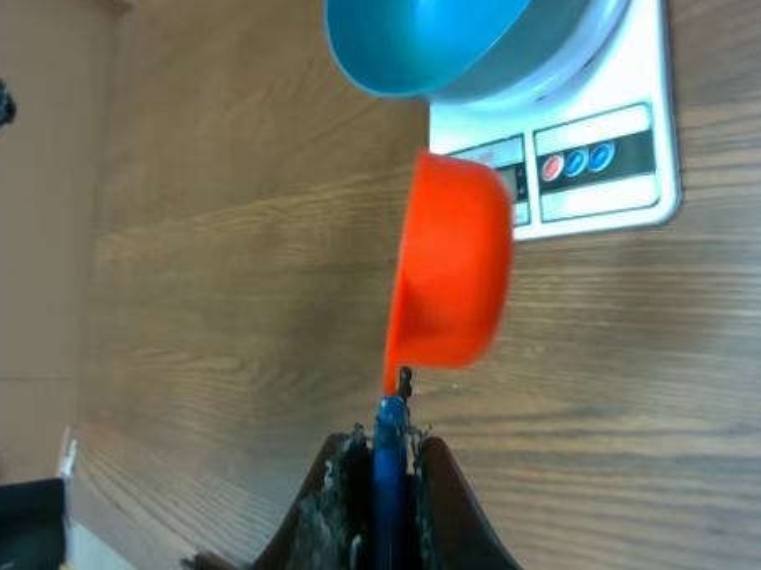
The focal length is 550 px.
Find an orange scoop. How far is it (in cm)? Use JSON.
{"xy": [454, 266], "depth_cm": 13.5}
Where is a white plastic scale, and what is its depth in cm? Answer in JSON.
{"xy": [572, 132], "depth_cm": 30.6}
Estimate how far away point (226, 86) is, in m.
0.630
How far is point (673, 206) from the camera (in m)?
0.275
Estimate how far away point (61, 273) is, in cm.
83.6
